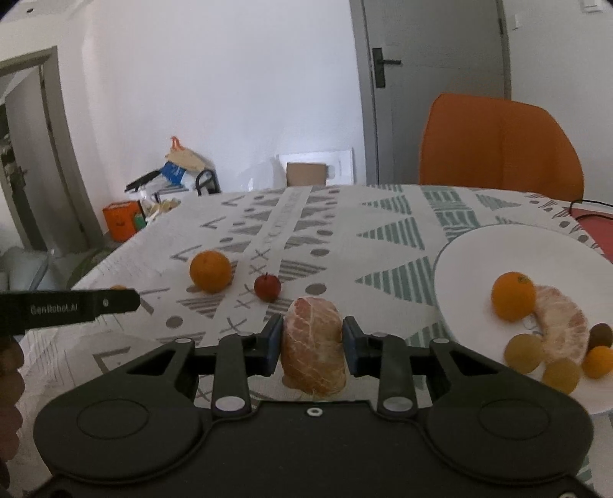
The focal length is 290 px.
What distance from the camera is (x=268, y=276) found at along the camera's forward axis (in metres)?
0.248

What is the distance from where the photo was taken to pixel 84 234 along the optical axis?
7.050 ft

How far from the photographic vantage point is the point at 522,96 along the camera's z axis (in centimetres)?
103.7

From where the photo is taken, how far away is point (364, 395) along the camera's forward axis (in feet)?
0.495

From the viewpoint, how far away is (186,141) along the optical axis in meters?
1.729

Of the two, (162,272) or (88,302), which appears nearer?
(88,302)

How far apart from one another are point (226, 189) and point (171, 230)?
1.554 m

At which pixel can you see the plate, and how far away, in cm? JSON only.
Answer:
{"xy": [498, 249], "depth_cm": 22.2}

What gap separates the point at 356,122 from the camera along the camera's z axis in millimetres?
1483

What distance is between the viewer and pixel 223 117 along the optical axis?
1.601 m

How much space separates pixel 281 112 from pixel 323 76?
0.325m

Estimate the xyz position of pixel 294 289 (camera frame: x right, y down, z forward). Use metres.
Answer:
(-0.018, 0.033, 0.256)

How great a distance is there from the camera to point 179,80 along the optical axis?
149.4 cm

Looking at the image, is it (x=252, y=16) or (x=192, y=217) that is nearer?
(x=192, y=217)

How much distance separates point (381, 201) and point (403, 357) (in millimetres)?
337

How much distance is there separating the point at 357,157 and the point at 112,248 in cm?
218.7

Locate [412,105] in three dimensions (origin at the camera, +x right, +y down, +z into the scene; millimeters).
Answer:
(532, -803, 1347)

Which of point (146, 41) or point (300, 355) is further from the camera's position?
point (146, 41)
